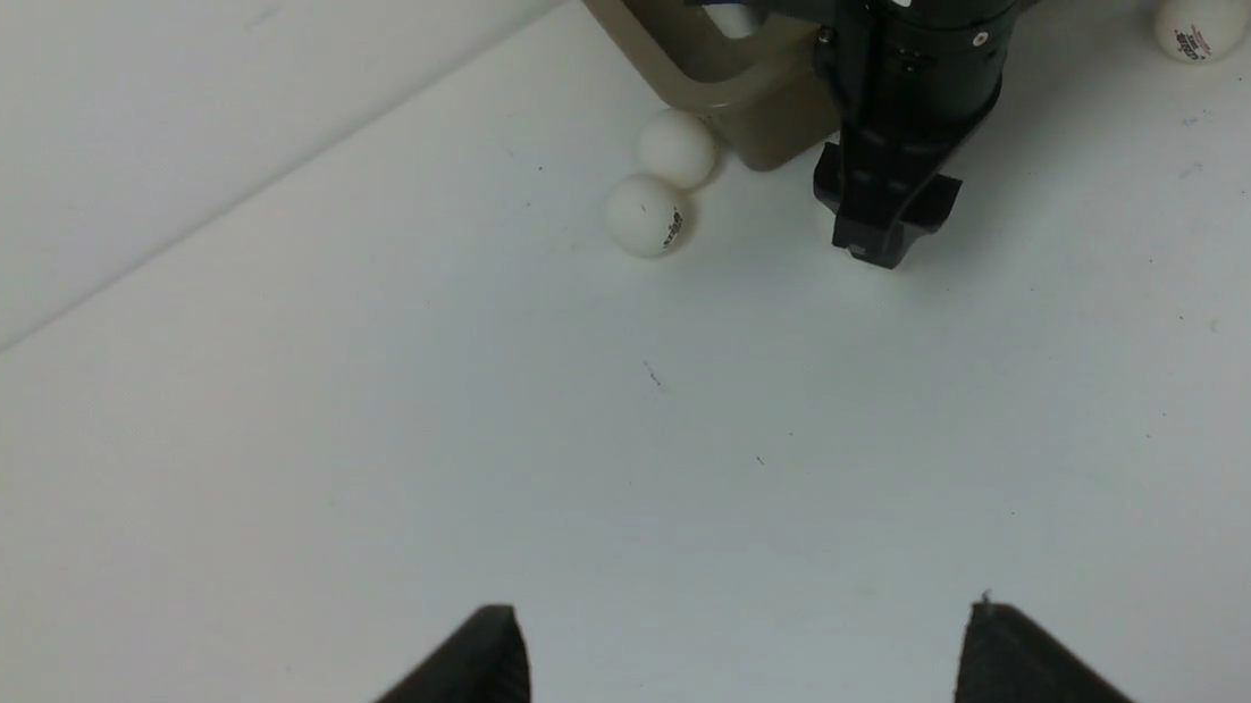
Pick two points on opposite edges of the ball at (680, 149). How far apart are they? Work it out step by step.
True size ≈ 3.9 cm
Opposite edges: (642, 129), (713, 166)
Size in pixels = √((713 - 642)² + (166 - 129)²) = 80 px
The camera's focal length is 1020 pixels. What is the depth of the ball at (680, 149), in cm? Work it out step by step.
Depth = focal length · true size / size in pixels = 1020 · 3.9 / 80 = 49.7 cm
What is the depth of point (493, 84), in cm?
59.8
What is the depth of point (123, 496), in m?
0.525
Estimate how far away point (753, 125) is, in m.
0.470
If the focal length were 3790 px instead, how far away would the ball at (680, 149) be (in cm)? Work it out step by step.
Depth = focal length · true size / size in pixels = 3790 · 3.9 / 80 = 184.8 cm
